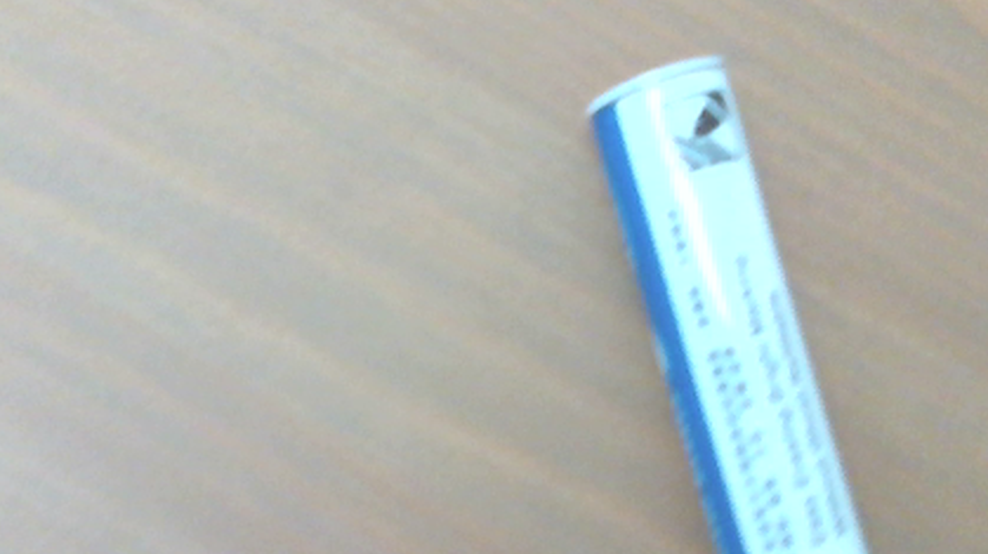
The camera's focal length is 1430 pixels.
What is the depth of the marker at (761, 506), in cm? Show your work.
Actual span ≈ 1.6 cm
Edges: (708, 522), (844, 482)
Span in pixels = sqrt((844 - 708)^2 + (522 - 482)^2) = 142 px
Distance = focal length * actual span / span in pixels = 1430 * 1.6 / 142 = 16.1 cm
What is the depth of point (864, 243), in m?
0.195
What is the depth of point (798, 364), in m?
0.173
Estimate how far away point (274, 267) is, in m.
0.191
